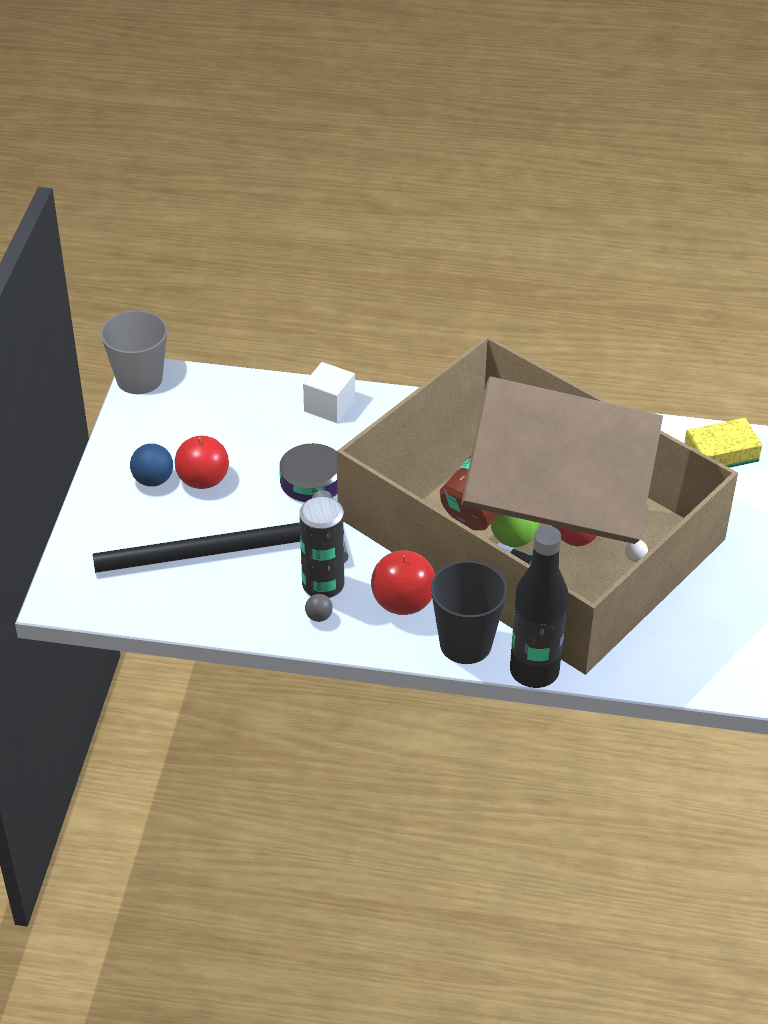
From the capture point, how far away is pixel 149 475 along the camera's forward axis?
2423 millimetres

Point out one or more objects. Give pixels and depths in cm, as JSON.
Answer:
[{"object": "cup", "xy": [136, 349], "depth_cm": 261.4}, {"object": "ball", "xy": [151, 465], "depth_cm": 242.0}]

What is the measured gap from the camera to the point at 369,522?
7.793 ft

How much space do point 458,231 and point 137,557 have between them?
1840 mm

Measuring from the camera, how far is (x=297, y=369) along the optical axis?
3.67 metres

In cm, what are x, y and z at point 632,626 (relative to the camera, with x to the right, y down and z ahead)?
(30.4, 14.0, 228.3)

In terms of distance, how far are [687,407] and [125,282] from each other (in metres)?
1.19

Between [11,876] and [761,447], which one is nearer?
[761,447]

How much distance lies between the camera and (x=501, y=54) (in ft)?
14.73

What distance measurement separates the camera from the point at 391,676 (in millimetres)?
2247

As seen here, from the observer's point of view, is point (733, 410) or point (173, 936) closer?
point (173, 936)

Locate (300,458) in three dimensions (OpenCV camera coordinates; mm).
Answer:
(-110, -70, 2449)

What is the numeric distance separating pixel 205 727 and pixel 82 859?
30.9 centimetres

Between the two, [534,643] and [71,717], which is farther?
[71,717]

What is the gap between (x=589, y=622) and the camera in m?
2.17

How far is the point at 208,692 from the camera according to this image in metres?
3.10

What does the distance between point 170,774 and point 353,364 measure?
1.04 m

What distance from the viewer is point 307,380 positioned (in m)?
2.53
